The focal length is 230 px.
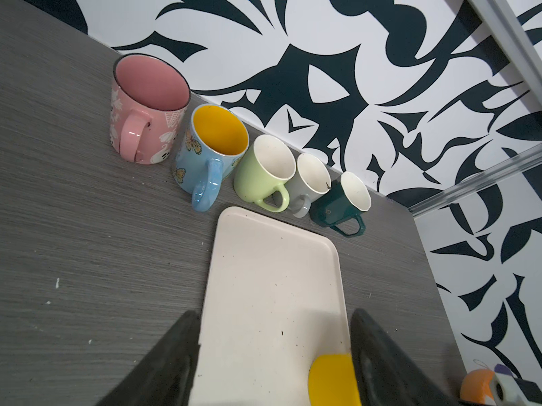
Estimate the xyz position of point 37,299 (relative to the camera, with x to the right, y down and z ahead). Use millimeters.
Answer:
(-235, 90, 235)

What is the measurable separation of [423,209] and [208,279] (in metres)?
0.831

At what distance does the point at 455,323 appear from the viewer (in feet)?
2.239

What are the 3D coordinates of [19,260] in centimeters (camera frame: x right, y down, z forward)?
(-25.9, 5.4, 23.9)

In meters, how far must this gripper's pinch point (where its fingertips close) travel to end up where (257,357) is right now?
0.275

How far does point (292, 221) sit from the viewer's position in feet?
1.564

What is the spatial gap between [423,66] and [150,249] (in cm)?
59.8

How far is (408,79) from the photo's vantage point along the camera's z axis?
481mm

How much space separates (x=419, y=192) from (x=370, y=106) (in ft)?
1.383

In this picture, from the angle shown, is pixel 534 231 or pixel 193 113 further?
pixel 534 231

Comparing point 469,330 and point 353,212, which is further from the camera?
point 469,330

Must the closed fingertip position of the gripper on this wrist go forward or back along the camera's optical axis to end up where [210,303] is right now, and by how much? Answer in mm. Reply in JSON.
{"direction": "forward", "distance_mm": 224}

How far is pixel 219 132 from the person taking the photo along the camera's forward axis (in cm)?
35.3

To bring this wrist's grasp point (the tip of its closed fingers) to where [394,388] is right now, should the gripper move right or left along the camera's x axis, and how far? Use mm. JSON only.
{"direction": "right", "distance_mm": 32}

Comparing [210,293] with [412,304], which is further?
[412,304]

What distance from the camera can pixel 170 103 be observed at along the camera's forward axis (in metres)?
0.327

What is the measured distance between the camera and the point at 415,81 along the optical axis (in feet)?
1.594

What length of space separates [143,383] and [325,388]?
34.0 cm

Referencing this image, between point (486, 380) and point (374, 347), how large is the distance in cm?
65.9

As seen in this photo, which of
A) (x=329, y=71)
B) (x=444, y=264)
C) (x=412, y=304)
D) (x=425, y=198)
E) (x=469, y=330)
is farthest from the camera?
(x=425, y=198)

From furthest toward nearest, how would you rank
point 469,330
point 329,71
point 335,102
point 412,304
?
point 469,330
point 412,304
point 335,102
point 329,71

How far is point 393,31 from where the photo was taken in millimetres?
410

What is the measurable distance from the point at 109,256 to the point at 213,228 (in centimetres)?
14.0

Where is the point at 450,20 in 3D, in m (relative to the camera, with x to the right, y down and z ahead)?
(0.323, -0.309, 0.393)

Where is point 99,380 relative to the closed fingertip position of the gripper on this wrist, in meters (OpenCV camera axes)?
(-0.172, 0.119, 0.140)

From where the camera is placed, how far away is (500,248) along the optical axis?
25.19 inches

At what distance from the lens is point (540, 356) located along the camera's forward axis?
534 mm
